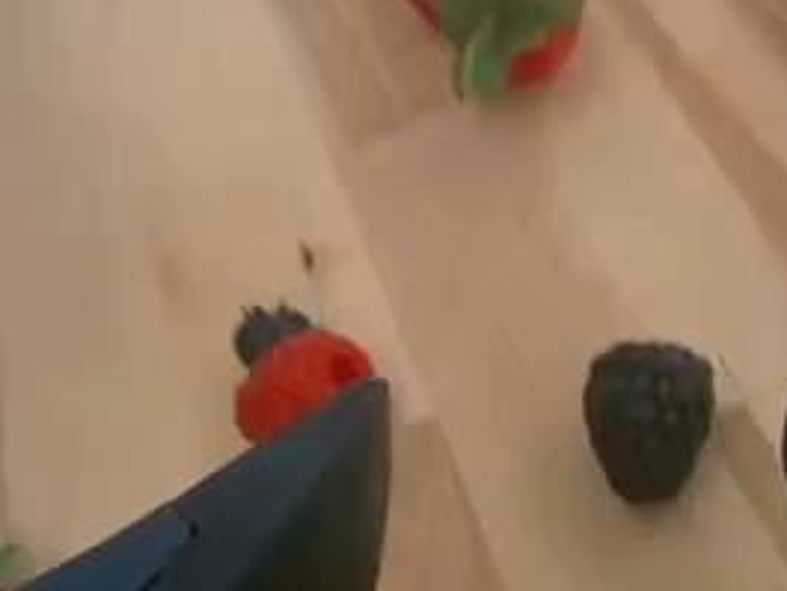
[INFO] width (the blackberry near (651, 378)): 2.1 cm
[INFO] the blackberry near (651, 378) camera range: 16.2 cm
